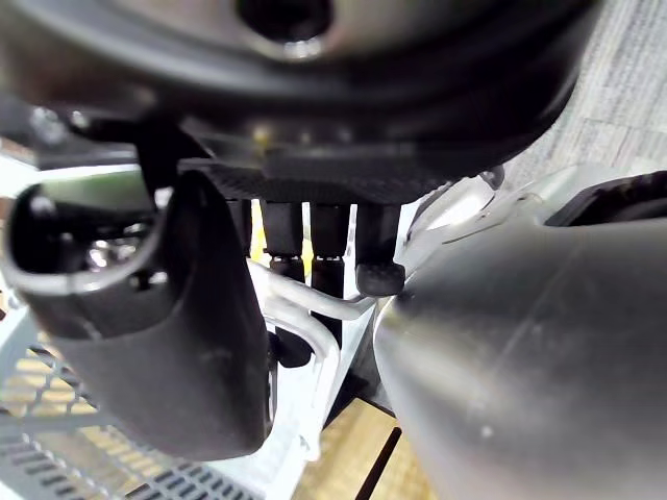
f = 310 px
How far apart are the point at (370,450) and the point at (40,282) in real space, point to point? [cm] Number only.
49.5
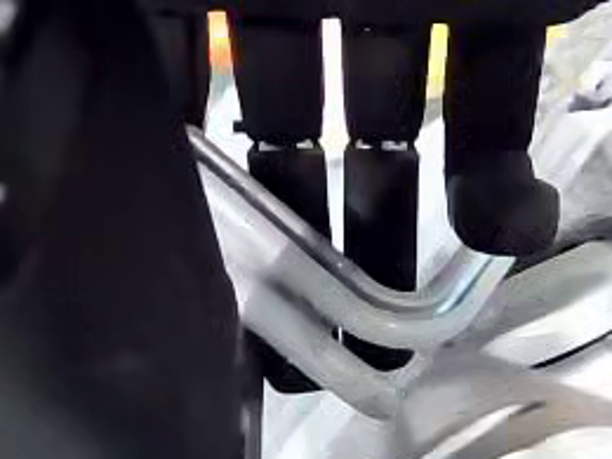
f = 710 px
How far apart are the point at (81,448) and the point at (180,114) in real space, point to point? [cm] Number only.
2.8
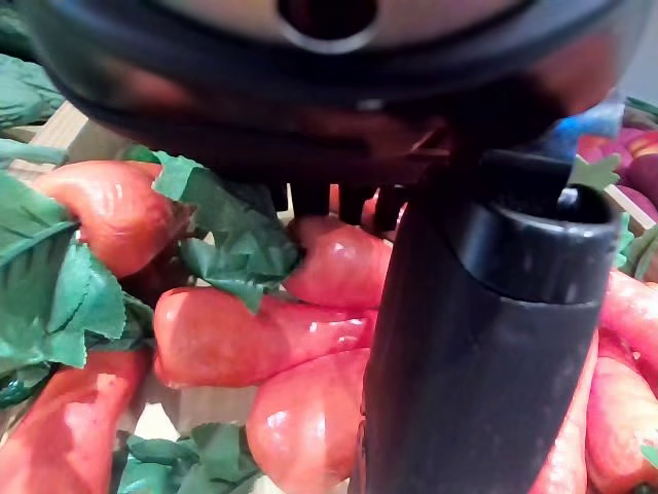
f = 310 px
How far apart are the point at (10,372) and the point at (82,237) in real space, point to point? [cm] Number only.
4.7
